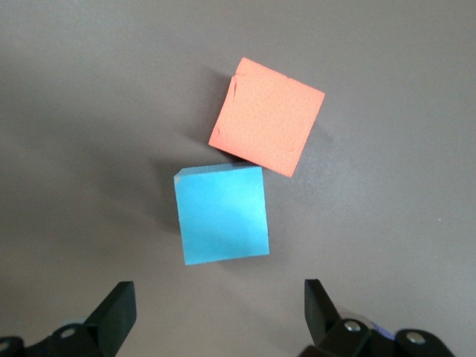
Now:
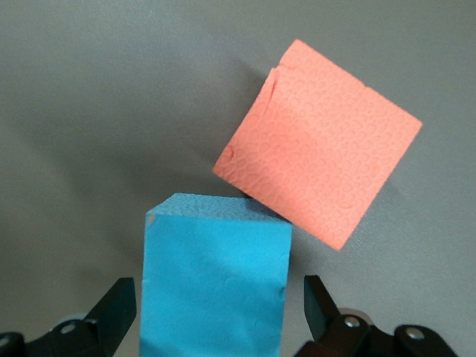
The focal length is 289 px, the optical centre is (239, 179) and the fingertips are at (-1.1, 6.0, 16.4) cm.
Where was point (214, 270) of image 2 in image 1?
[221, 203]
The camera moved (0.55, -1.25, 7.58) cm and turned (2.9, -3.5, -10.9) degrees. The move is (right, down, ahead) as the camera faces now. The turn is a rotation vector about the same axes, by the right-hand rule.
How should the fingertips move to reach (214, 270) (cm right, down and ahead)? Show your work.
Same point in image 1: (221, 203)
Lens distortion: small
Without the rotation = (221, 203) rotated by (-2.9, 3.5, 10.9) degrees = (233, 215)
Parallax in y = 215 − 270 = -55 px
Pixels from centre = 215 − 179 = 36 px
Depth = (focal length × move down − pixels from centre × move ahead) ÷ parallax = (289 × (-1.25) − 36 × 7.58) ÷ (-55) = (-361.25 − 272.88) ÷ (-55) = -634.13 ÷ (-55) = 11.5 cm
Right of the camera = (x − centre x) × depth ÷ focal length = (214 − 239) × 11.5 ÷ 289 = -1.0 cm
Down from the camera = (y − centre y) × depth ÷ focal length = (270 − 179) × 11.5 ÷ 289 = 3.6 cm
From the fingertips = (right, down, depth) − fingertips = (-1.0, 3.6, 11.5) − (-1.1, 6.0, 16.4) = (0.1, -2.4, -4.9) cm
Between the fingers? no
